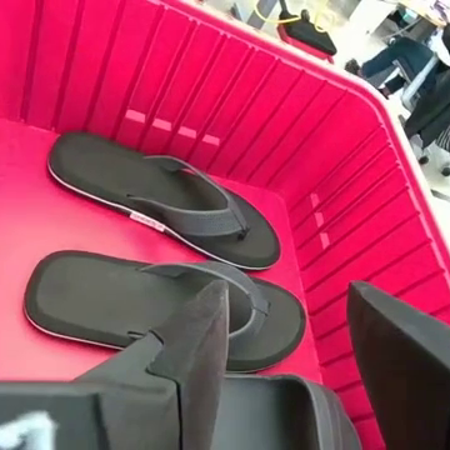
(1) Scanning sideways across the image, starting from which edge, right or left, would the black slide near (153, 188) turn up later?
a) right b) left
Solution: a
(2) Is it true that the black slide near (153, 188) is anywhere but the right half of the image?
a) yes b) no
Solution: a
